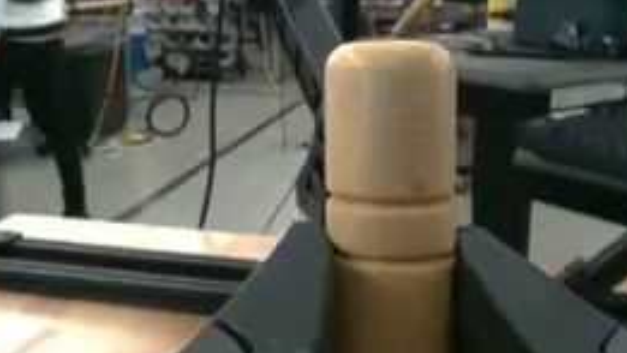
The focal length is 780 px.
[request] Which lies at the greater depth: the surface at [433, 217] or the surface at [520, 51]?
[reply] Given the surface at [433, 217] and the surface at [520, 51], the farther one from the lens is the surface at [520, 51].
[request] Determine whether the surface at [78, 200] is located at a distance greater than 3 meters from the camera. (yes/no)
[reply] Yes
[request] what is distance of the surface at [106, 154] to the camera
No need to be exact.
[reply] The range from the camera to the surface at [106, 154] is 4.5 meters.
[request] Say the depth of the surface at [255, 114]. No need to be exact.
[reply] Seen from the camera, the surface at [255, 114] lies at a depth of 5.3 meters.
[request] i need the depth for the surface at [193, 174]
No need to be exact.
[reply] The depth of the surface at [193, 174] is 4.1 meters.
[request] Now find how far the surface at [78, 200] is from the surface at [193, 174]. No need to be exact.
[reply] The direct distance between the surface at [193, 174] and the surface at [78, 200] works out to 0.7 meters.
